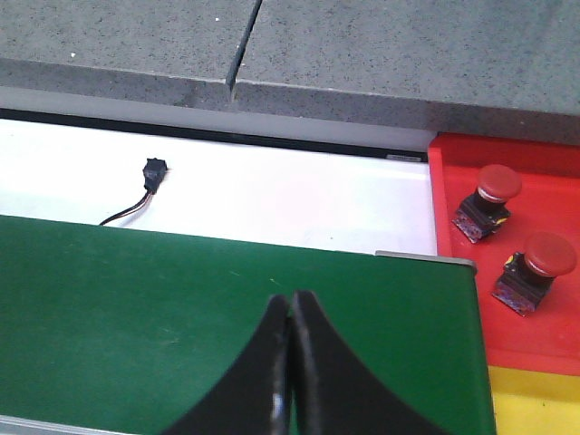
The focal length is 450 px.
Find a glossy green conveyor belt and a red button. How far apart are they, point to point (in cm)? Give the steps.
Glossy green conveyor belt: pixel (123, 323), depth ≈ 31.7 cm
Red button: pixel (550, 256), depth ≈ 34.6 cm
Gap in the image plane ≈ 32.1 cm
Depth gap = 34.6 − 31.7 = 2.9 cm
Distance = √(gap in the image plane² + depth gap²) = √(32.1² + 2.9²) = 32.2 cm
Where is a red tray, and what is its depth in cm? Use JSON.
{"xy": [540, 342], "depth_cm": 38.2}
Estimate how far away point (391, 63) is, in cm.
46.6
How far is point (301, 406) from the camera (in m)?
0.081
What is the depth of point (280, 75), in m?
0.451
